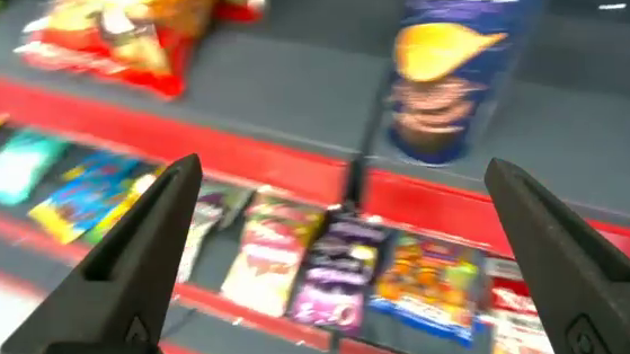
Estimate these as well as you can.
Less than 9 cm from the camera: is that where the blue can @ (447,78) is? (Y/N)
N.
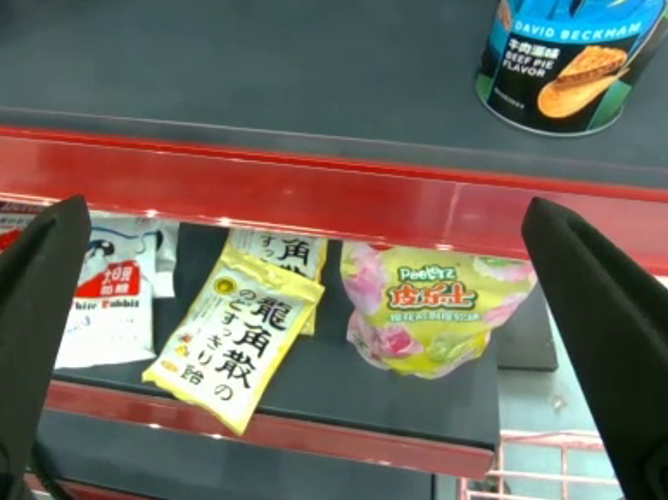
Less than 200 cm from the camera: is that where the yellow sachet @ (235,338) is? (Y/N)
Y.
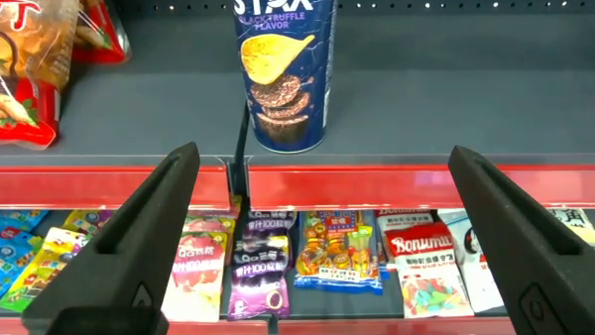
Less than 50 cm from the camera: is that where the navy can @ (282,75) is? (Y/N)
Y.
